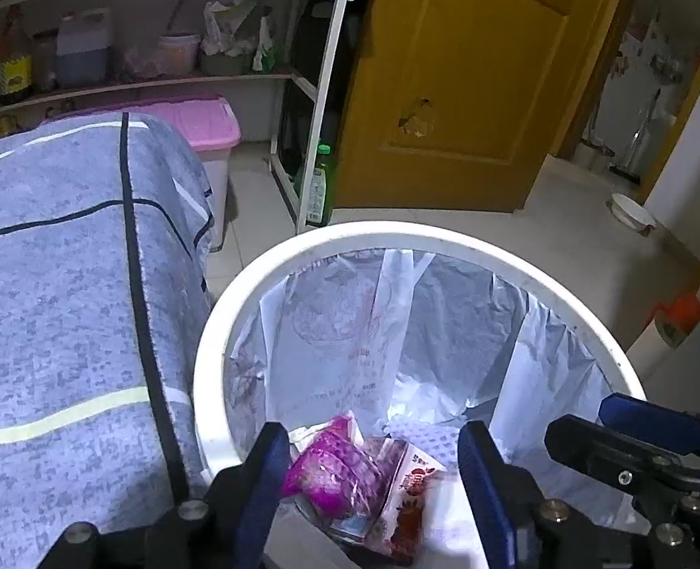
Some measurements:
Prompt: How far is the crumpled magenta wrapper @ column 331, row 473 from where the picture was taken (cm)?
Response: Around 20.8 centimeters.

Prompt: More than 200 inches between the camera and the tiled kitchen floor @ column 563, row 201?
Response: No.

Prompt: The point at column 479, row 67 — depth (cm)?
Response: Around 107.4 centimeters.

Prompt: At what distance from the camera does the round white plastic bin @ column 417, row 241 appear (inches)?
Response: Around 10.8 inches.

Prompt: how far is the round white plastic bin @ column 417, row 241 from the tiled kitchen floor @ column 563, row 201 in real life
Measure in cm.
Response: Around 190.1 centimeters.

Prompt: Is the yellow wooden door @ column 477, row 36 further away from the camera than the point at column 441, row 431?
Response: Yes.

